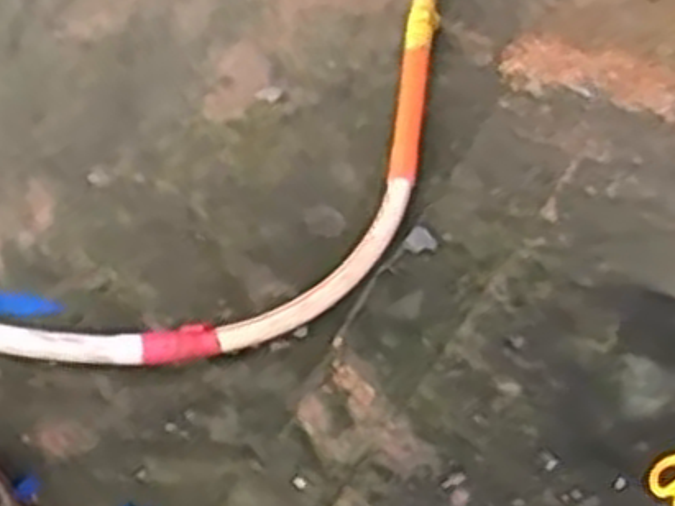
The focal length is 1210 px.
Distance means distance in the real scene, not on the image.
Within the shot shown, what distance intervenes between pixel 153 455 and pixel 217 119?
1.068ft

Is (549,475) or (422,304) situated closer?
(549,475)

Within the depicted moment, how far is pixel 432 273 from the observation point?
963 millimetres

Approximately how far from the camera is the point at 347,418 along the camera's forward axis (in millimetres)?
889

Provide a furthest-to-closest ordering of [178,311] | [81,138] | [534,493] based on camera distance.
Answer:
[81,138] > [178,311] > [534,493]

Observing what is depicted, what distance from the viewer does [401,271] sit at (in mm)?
969

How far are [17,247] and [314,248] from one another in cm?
24.3

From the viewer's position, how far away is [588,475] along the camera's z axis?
0.844 metres

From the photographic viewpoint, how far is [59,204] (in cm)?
100.0

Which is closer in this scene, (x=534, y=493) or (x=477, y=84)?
(x=534, y=493)

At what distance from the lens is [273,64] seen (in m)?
1.090

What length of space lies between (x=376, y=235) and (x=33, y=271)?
279 millimetres

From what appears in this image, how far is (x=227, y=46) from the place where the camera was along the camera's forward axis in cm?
109.9

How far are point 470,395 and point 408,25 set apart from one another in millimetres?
356

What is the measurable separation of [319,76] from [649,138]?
0.948 feet

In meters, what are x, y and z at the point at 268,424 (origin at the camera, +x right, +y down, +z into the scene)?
(-0.051, 0.126, 0.886)

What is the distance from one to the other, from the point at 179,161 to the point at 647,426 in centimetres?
44.1

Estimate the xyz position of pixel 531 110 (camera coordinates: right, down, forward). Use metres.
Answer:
(0.167, -0.122, 1.048)

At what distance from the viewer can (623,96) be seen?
1.038 m

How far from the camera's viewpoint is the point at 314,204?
3.291ft

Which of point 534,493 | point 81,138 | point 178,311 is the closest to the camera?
point 534,493

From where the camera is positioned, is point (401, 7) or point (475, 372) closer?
point (475, 372)

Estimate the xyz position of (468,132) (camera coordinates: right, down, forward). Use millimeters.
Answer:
(113, -104, 1044)
